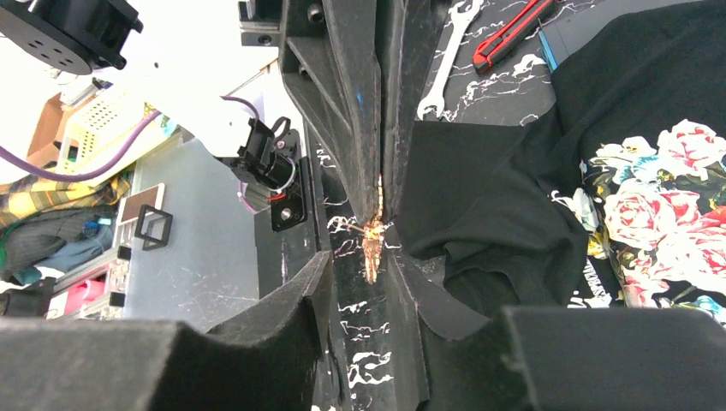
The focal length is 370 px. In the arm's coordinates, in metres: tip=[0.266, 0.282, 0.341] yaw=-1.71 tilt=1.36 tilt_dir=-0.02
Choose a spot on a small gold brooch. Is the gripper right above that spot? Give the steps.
Small gold brooch: at (373, 245)
Where the gripper would land: (491, 336)
Error right in the image: about 0.010 m (measured parallel to the ground, though from here the point appears left of the landing spot)
Error up in the image: about 0.001 m
Image right, in the arm's axes = (cos(yaw), sin(yaw)) = (cos(-1.71), sin(-1.71)) = (-0.139, -0.990)
Image up, in the arm's axes = (-sin(yaw), cos(yaw)) = (0.990, -0.139)
Move = error right * image right + error up * image up = 0.010 * (-0.139, -0.990) + 0.001 * (0.990, -0.139) = (0.000, -0.010) m
New position = tip + move = (0.266, 0.282) + (0.000, -0.010) = (0.266, 0.272) m
Length of the move = sqrt(0.000^2 + (-0.010)^2) = 0.010 m
Lined up (within 0.02 m)? 0.010 < 0.02, so yes
